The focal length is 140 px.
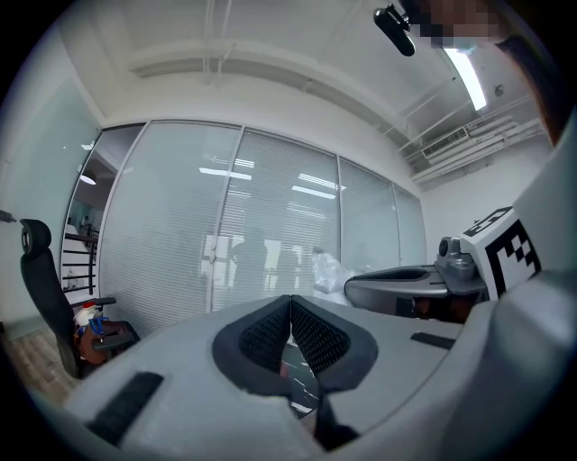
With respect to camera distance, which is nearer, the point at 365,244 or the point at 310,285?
the point at 310,285

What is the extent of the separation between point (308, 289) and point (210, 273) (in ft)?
2.54

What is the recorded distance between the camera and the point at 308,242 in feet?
3.74

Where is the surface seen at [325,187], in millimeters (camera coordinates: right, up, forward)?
(361, 415, 1304)

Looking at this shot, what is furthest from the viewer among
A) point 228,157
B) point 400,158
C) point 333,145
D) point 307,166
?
point 400,158

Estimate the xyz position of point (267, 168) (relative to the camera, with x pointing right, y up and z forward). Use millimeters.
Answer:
(-193, 538, 1143)

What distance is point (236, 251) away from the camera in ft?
3.12

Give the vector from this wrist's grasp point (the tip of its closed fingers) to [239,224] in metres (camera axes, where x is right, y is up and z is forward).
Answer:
(-0.383, 0.086, 0.880)

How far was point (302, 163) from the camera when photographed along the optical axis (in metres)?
1.27

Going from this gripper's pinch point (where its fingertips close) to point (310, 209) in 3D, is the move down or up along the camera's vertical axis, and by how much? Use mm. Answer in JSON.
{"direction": "up", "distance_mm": 231}

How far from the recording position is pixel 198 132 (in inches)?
38.63

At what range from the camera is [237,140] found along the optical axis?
1.09 m

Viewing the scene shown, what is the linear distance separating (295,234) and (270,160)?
28.16 inches

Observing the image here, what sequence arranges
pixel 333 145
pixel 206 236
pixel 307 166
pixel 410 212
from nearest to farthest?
1. pixel 206 236
2. pixel 307 166
3. pixel 333 145
4. pixel 410 212

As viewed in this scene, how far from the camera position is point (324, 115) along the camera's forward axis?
154.3cm

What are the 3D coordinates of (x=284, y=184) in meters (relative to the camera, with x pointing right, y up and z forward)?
(-0.040, 0.399, 1.168)

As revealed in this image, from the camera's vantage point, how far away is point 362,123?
6.064 ft

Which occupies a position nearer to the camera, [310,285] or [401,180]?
[310,285]

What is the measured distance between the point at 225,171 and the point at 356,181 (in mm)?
1406

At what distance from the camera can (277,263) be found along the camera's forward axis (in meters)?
1.03

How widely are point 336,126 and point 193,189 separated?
1.93 metres

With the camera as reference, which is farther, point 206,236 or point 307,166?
point 307,166

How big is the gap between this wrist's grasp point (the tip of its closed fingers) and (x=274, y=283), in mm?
963

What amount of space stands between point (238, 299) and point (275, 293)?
0.28 m

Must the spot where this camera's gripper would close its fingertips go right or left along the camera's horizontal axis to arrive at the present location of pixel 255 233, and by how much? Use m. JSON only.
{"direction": "left", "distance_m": 0.263}

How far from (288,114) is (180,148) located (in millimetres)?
1242

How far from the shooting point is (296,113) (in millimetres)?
1386
